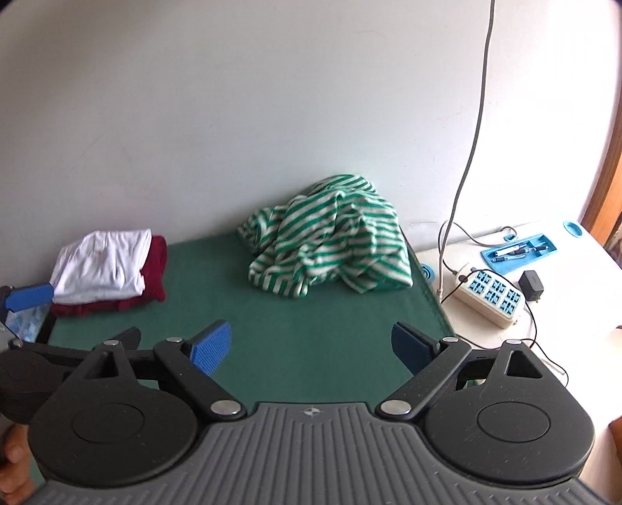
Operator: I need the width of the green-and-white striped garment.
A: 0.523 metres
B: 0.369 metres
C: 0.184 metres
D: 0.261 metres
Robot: D
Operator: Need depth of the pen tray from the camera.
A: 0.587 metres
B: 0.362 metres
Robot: A
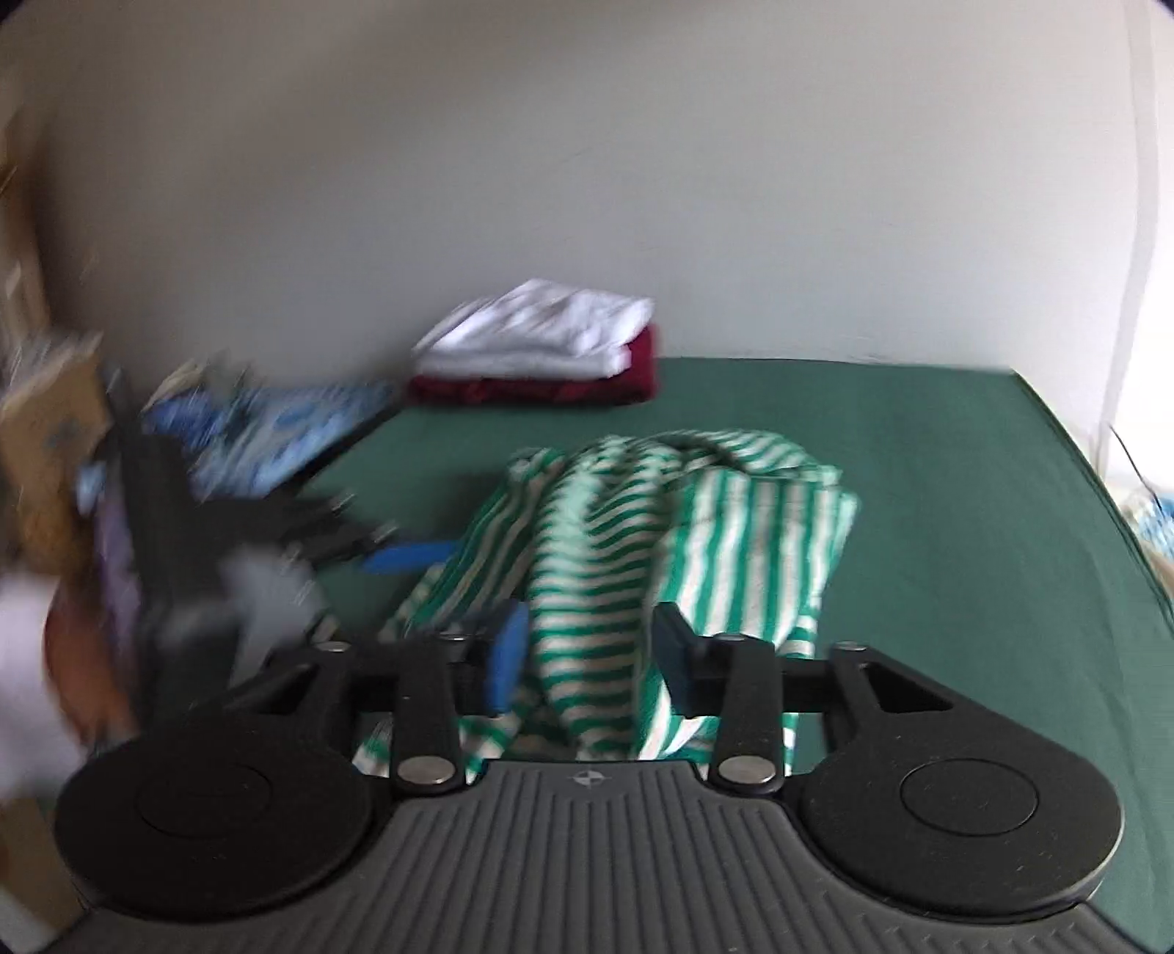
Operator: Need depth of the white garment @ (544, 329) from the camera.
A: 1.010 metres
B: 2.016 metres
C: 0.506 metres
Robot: C
